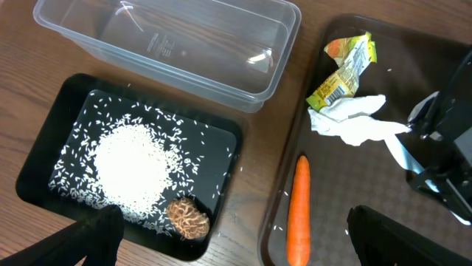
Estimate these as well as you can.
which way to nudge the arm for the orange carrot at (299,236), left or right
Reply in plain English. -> Aligning the TCP with the orange carrot at (299,236) requires a shift to the right.
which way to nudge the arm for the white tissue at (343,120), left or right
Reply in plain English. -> Aligning the TCP with the white tissue at (343,120) requires a shift to the right.
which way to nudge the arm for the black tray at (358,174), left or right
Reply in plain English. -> Aligning the TCP with the black tray at (358,174) requires a shift to the right.
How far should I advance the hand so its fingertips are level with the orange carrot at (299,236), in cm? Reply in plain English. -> Looking down the gripper's axis, the fingertips are behind the orange carrot at (299,236) by 14.4 centimeters.
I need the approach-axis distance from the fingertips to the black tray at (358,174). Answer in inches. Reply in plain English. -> Depth-wise, along the approach, the black tray at (358,174) lies in front of the fingers by 8.3 inches.
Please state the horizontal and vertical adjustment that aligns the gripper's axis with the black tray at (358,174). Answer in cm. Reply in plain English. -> To line the gripper up with the black tray at (358,174) in its own frame, it should move 17.2 centimeters to the right and 13.0 centimeters down.
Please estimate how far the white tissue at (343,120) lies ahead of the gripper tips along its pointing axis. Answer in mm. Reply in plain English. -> Looking down the gripper's axis, the fingertips are behind the white tissue at (343,120) by 229 millimeters.
